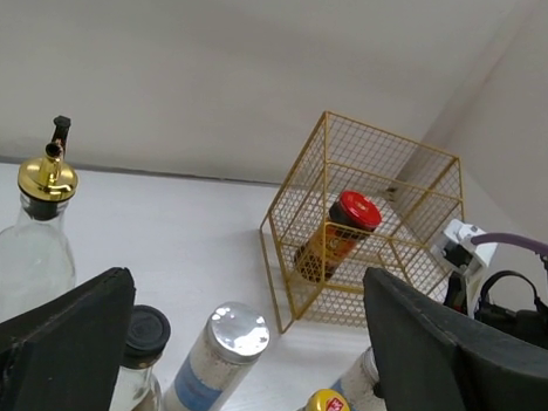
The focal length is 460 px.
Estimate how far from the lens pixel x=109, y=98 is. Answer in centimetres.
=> I'd estimate 66.7 centimetres.
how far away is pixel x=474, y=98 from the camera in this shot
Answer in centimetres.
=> About 100.0 centimetres.
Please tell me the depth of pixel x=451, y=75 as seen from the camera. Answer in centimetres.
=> Approximately 93.1 centimetres.
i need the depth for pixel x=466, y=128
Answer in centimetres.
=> Somewhere near 101.6 centimetres.
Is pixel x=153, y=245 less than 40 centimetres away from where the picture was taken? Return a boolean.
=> false
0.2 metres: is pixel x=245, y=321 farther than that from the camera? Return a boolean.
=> true
